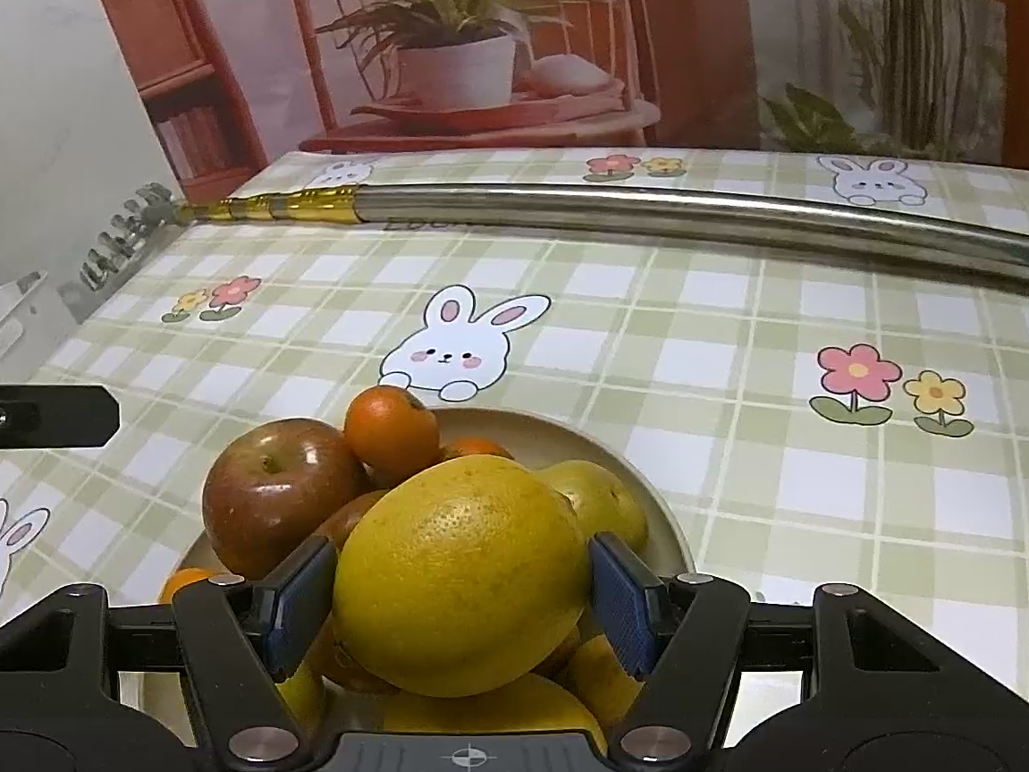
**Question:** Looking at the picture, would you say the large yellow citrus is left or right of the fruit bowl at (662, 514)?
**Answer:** left

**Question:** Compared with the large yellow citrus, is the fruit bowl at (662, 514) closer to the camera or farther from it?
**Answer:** farther

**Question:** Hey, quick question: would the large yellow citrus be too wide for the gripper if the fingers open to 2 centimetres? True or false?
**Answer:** true

